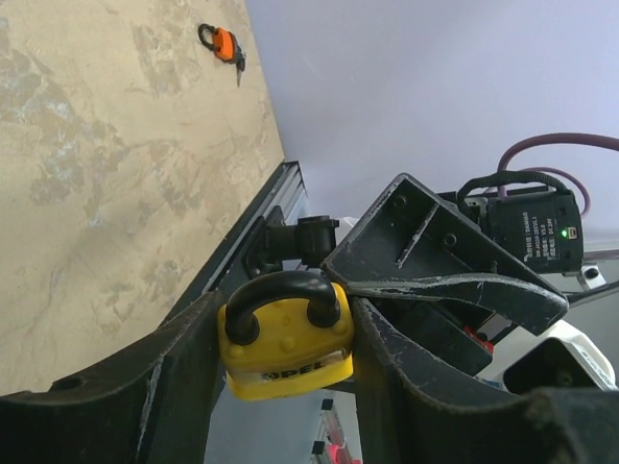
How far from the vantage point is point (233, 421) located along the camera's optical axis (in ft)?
1.88

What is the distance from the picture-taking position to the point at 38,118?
13.03 inches

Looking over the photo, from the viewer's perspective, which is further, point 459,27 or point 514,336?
point 459,27

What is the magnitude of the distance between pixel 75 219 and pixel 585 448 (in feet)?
1.31

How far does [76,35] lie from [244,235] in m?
0.37

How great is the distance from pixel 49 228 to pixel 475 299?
12.90 inches

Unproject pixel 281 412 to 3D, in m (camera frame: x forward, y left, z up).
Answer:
(0.737, 0.051, -0.330)

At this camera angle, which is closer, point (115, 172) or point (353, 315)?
point (353, 315)

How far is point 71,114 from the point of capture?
0.36 metres

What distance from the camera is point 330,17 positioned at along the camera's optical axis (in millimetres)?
794

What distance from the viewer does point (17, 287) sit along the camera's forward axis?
0.30m

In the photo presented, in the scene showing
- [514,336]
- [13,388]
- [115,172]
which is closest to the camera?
[514,336]

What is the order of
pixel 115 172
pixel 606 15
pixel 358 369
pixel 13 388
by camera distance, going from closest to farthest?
1. pixel 358 369
2. pixel 13 388
3. pixel 115 172
4. pixel 606 15

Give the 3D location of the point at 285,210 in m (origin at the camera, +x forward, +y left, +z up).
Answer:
(0.866, 0.051, 0.046)

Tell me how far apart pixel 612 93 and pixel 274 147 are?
0.66 metres

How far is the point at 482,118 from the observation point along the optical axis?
0.83 m

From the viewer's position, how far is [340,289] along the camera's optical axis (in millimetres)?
141

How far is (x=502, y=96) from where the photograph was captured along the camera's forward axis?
0.81 m

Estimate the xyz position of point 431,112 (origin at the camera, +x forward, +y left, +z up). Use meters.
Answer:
(0.849, -0.255, 0.250)

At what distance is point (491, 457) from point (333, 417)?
103.2cm

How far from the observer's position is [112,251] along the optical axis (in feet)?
1.30

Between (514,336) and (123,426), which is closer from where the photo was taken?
(123,426)

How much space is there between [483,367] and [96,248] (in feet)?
1.11
